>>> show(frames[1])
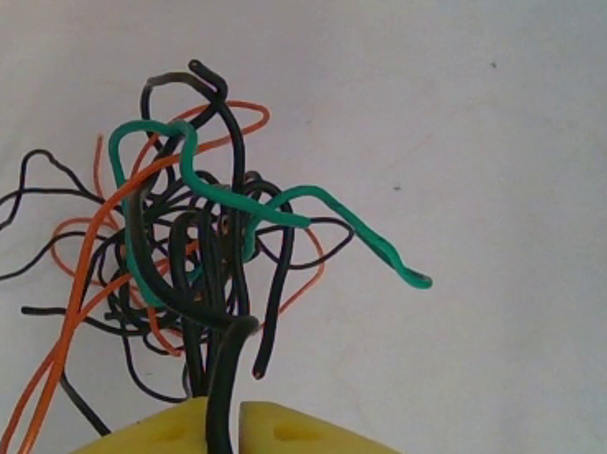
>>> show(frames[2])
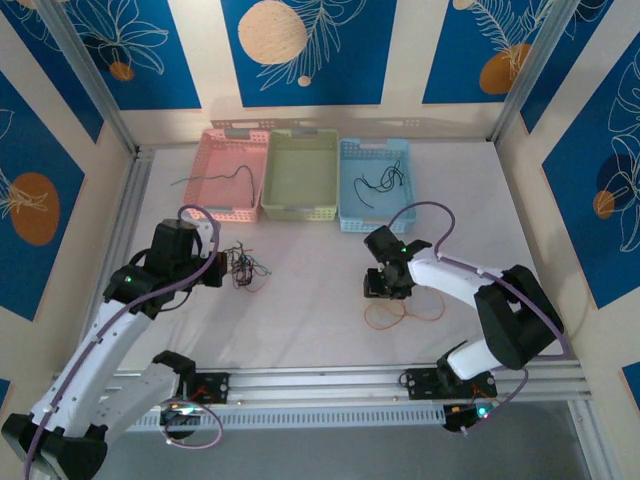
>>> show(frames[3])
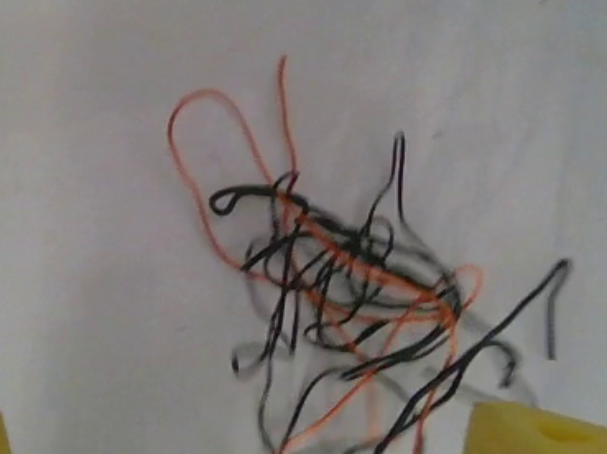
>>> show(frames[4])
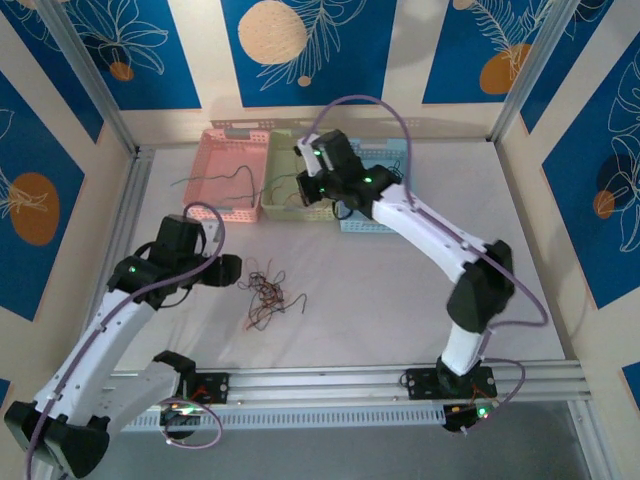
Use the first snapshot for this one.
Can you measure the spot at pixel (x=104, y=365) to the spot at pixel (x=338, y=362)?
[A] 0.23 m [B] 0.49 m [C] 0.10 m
[C]
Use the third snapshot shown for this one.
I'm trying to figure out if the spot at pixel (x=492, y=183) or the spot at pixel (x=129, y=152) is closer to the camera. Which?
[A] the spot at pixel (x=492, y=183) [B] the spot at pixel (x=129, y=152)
[B]
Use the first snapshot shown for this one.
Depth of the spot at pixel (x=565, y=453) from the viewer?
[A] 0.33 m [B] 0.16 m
[A]
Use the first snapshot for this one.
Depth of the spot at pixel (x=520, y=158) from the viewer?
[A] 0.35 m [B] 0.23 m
[A]
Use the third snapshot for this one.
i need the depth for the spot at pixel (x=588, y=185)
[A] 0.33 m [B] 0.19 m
[A]
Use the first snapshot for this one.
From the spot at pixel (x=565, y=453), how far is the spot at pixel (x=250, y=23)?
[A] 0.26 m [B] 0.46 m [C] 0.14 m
[A]
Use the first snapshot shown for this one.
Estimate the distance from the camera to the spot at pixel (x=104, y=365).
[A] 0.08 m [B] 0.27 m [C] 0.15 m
[B]
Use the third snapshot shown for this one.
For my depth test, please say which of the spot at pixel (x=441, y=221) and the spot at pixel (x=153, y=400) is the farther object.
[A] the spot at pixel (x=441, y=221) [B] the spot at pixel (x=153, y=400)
[A]
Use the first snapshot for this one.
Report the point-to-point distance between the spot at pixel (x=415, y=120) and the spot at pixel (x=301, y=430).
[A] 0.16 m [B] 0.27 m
[B]
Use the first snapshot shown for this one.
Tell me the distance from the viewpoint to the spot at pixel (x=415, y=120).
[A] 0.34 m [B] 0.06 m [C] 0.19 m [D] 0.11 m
[A]
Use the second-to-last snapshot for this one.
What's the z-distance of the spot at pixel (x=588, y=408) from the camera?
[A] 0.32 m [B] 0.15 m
[A]
